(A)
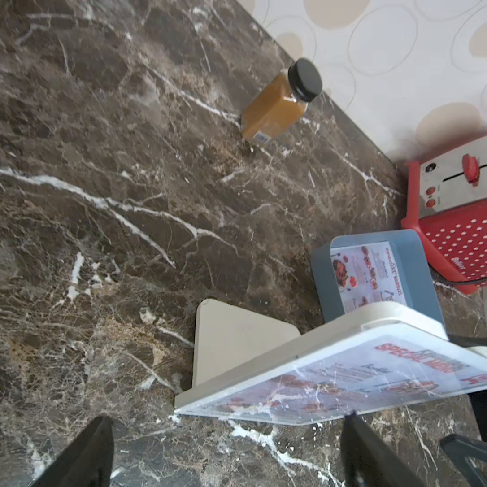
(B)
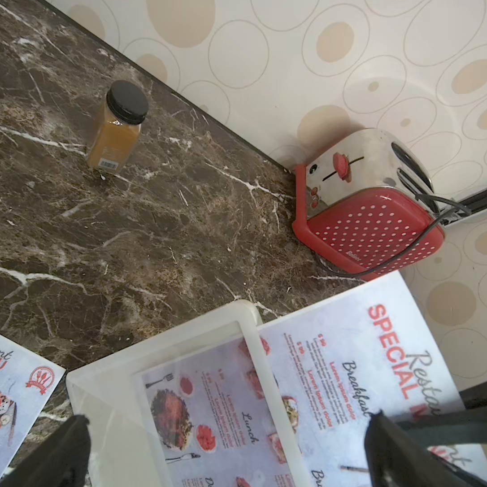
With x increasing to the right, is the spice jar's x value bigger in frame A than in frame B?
yes
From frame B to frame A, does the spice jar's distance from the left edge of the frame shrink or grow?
grow
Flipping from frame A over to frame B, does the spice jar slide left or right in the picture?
left
